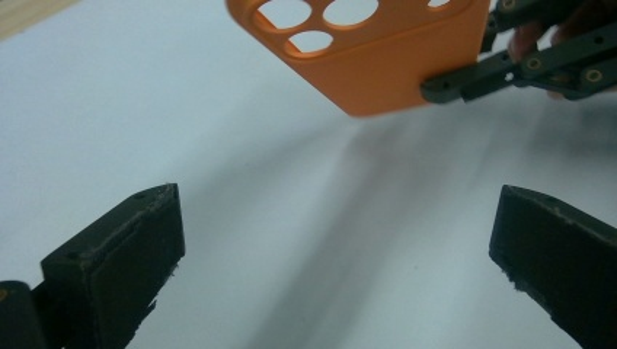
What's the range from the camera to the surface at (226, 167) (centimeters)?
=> 21.5 centimeters.
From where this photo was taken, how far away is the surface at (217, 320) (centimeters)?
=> Close to 16.8 centimeters.
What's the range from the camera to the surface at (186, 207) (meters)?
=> Approximately 0.199 meters.
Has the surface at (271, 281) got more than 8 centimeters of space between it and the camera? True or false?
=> True
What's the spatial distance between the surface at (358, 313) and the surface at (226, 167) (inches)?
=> I get 4.9 inches.
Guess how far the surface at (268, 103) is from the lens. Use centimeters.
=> I'd estimate 24.5 centimeters.
